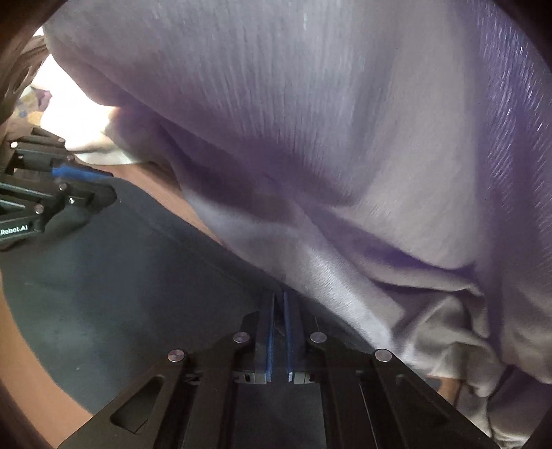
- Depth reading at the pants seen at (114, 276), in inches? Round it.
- The pants seen at (114, 276) sits about 5 in away.
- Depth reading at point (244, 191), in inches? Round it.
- Point (244, 191) sits about 6 in away.
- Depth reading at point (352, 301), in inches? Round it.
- Point (352, 301) sits about 5 in away.
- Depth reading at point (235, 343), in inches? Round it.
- Point (235, 343) sits about 3 in away.
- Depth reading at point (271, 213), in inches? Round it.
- Point (271, 213) sits about 5 in away.
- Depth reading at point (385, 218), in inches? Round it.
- Point (385, 218) sits about 4 in away.
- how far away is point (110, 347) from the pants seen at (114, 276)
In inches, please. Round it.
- That's roughly 2 in.
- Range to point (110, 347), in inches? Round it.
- The depth is 4 in.
